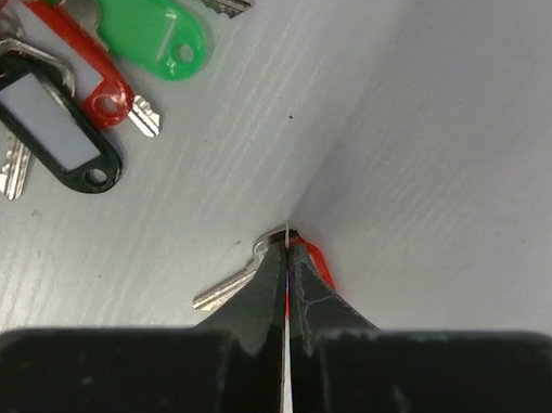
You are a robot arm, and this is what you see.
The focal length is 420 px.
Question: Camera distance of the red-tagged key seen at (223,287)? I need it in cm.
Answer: I'd estimate 16.5 cm.

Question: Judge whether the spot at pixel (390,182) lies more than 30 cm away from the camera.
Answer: no

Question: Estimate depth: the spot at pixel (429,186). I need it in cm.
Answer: I'd estimate 15.0 cm.

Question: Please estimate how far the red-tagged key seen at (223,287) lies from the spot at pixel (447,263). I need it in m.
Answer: Best guess: 0.088 m.

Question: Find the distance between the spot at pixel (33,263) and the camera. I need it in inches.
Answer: Estimated at 6.2 in.

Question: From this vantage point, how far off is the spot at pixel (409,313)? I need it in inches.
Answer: Roughly 6.9 in from the viewpoint.

